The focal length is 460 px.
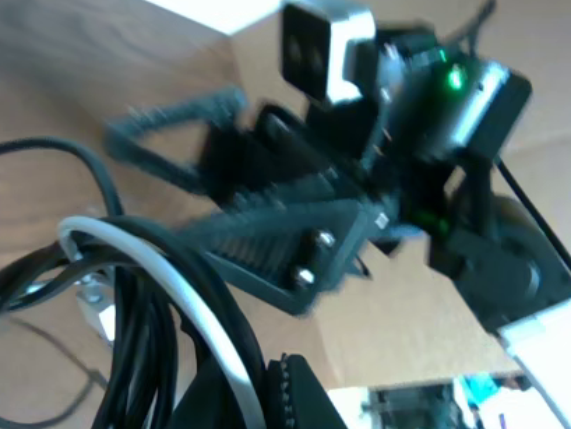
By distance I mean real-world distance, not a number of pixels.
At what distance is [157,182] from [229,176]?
1.224 ft

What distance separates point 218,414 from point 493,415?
3231mm

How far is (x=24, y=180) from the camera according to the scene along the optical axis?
1.379ft

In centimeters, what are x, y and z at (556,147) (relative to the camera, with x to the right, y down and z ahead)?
(45.8, -11.3, 79.3)

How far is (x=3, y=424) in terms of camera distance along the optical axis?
0.344 m

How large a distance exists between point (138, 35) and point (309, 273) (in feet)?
1.970

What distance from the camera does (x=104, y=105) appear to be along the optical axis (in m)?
0.554

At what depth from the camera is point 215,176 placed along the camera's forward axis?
0.879 ft

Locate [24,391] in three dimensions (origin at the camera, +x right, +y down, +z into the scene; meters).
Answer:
(-0.220, 0.150, 0.366)

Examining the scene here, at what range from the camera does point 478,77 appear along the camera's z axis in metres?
0.252

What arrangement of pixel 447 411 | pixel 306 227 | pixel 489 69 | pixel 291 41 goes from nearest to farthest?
pixel 306 227, pixel 291 41, pixel 489 69, pixel 447 411

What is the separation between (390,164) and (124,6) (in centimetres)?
54.9

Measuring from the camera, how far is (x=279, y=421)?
0.073 m

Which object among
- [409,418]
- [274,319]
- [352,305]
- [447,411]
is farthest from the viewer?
[409,418]

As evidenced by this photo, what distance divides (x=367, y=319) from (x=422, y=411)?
2.621 meters

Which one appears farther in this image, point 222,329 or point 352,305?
point 352,305

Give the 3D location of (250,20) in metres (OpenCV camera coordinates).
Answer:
(-0.074, -0.402, 0.941)

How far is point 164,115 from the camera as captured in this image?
22.7 centimetres

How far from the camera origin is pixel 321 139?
0.241 metres

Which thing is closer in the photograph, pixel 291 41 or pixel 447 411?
pixel 291 41

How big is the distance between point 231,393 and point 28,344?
379 mm

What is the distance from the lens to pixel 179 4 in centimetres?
76.7
